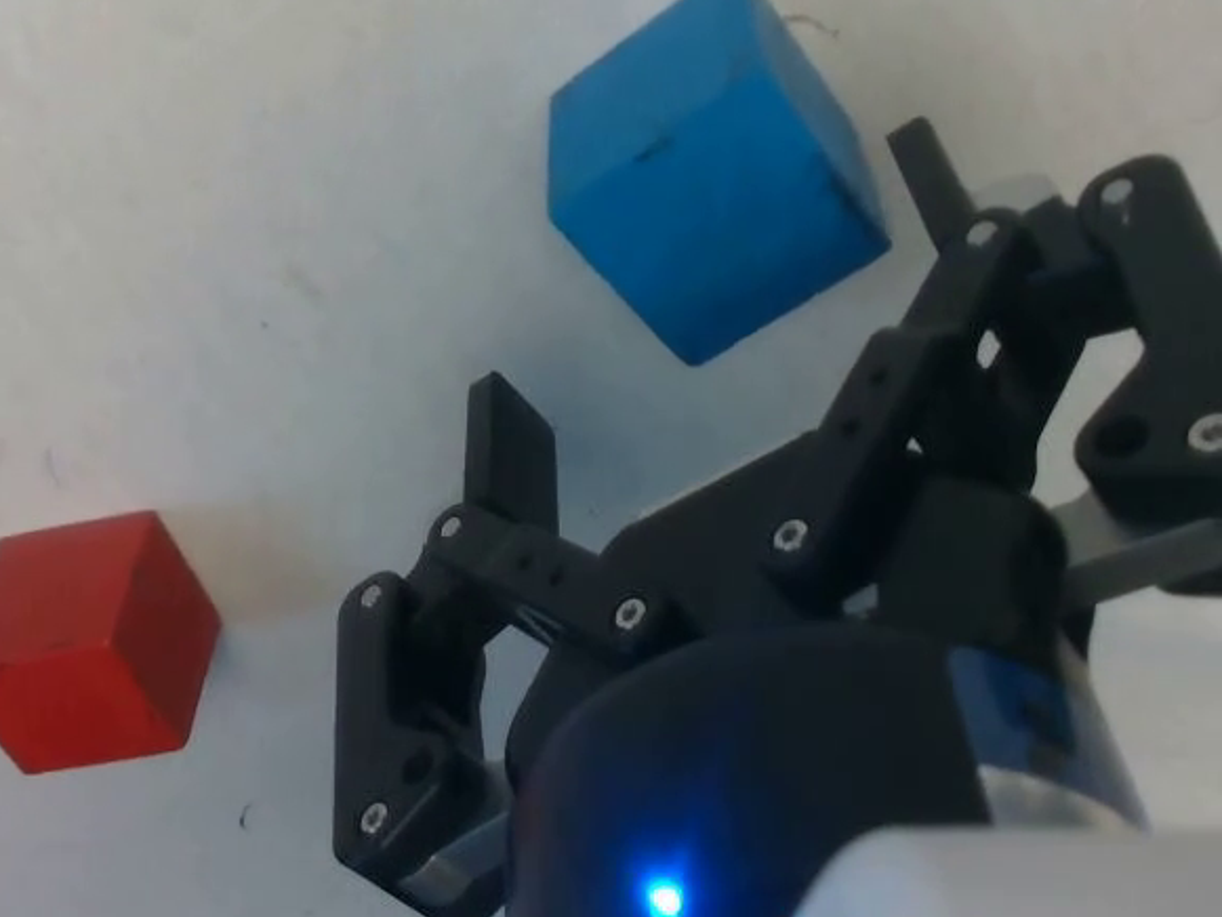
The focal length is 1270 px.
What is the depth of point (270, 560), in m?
0.382
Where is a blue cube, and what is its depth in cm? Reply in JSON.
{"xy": [709, 177], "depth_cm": 24.2}
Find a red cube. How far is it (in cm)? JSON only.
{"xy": [83, 640], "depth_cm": 33.5}
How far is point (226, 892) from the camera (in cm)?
50.6
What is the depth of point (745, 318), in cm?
26.1
